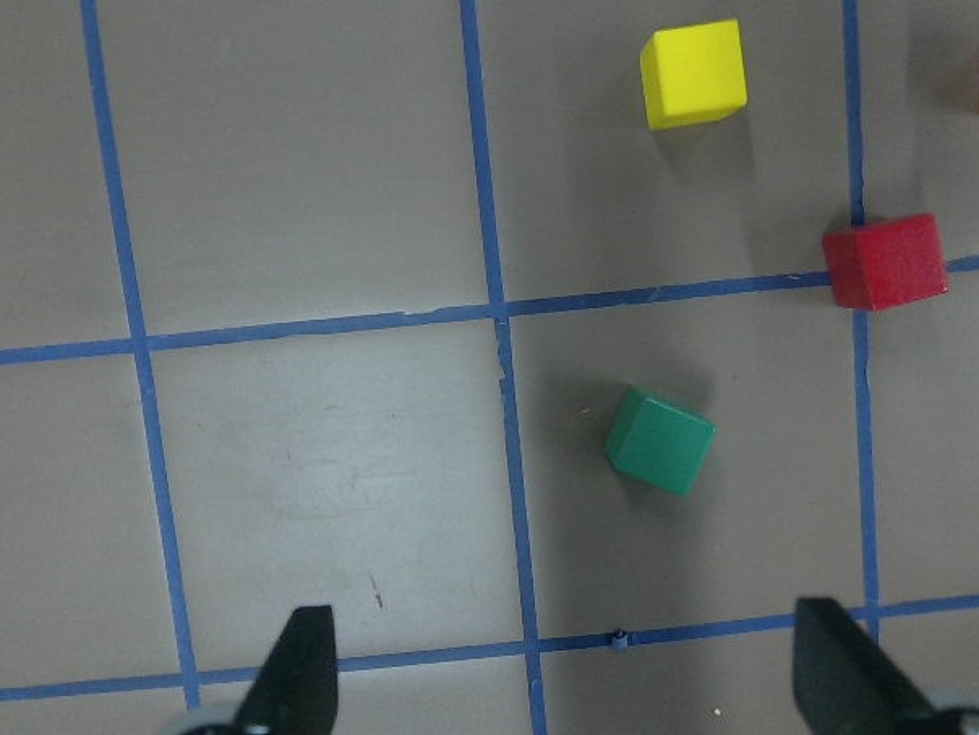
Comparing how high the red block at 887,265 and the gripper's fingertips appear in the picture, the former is higher.
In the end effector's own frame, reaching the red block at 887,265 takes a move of 22 centimetres to the right, 8 centimetres up and 30 centimetres forward.
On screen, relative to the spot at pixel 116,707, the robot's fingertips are higher.
